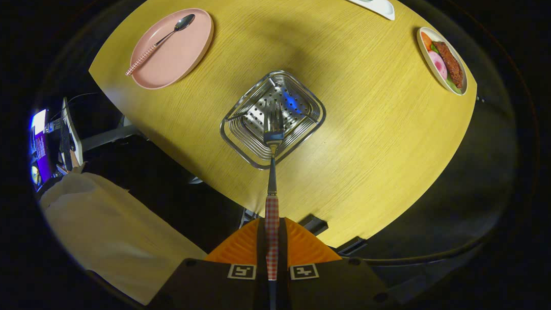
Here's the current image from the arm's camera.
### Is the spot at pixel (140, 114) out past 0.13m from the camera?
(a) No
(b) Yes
b

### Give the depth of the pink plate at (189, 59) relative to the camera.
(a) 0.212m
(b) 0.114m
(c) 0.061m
a

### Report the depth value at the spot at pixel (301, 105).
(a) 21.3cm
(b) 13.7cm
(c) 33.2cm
a

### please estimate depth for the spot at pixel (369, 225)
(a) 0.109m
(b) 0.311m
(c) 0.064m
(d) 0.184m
b

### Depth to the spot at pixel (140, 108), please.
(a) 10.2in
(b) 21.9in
a

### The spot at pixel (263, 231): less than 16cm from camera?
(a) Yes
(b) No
a

